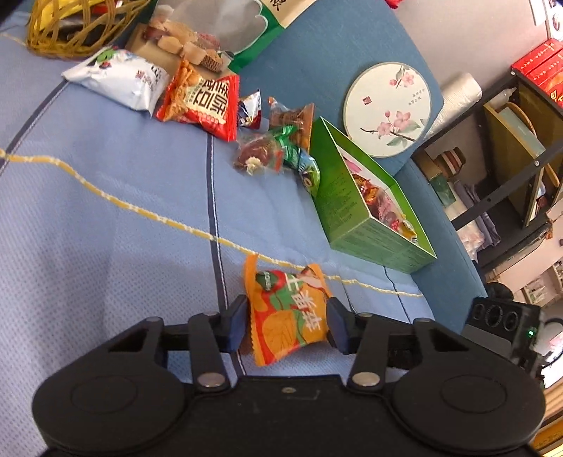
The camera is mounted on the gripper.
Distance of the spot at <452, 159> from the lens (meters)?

The spot at <452, 159> sits about 0.647 meters away.

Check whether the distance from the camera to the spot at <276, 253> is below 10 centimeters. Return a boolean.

False

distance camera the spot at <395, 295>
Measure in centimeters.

Looks like 37.7 centimeters.

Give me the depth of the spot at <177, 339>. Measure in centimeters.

Around 8.4 centimeters.

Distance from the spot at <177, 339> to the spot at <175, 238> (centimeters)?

Around 8.2 centimeters.

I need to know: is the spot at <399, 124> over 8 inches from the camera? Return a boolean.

True

